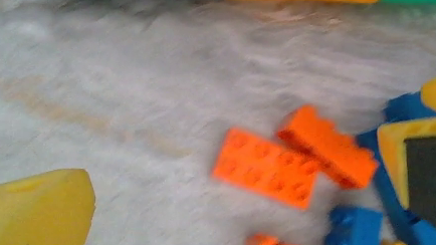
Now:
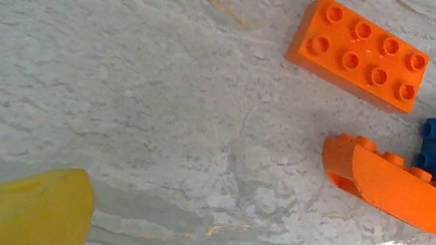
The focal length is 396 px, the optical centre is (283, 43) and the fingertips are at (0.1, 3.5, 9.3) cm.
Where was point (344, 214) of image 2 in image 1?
out of view
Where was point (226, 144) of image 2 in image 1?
out of view
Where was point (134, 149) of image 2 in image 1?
out of view
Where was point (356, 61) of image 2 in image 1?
[260, 175]
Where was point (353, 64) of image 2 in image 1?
[258, 177]
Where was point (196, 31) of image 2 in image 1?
[138, 164]
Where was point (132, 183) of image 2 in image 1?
out of view
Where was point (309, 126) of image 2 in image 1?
[232, 228]
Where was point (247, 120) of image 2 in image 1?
[181, 231]
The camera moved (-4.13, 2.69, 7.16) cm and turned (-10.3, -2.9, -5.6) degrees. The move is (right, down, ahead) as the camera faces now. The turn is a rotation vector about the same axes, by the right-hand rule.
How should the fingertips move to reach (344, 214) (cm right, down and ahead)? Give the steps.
Same point in image 1: out of view, so can't triangulate
Depth ≈ 19.1 cm
Right of the camera = (x − centre x) × depth ÷ focal length = (344 − 283) × 19.1 ÷ 396 = 2.9 cm
Down from the camera = (y − centre y) × depth ÷ focal length = (214 − 43) × 19.1 ÷ 396 = 8.2 cm
Offset = (right, down, depth) − fingertips = (2.9, 8.2, 19.1) − (0.1, 3.5, 9.3) = (2.8, 4.7, 9.8) cm
Between the fingers? no
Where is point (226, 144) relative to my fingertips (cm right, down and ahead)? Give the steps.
Same point in image 1: out of view, so can't triangulate
Depth ≈ 18.0 cm
Right of the camera = (x − centre x) × depth ÷ focal length = (226 − 283) × 18.0 ÷ 396 = -2.6 cm
Down from the camera = (y − centre y) × depth ÷ focal length = (144 − 43) × 18.0 ÷ 396 = 4.6 cm
Offset = (right, down, depth) − fingertips = (-2.6, 4.6, 18.0) − (0.1, 3.5, 9.3) = (-2.7, 1.1, 8.7) cm
Between the fingers? no
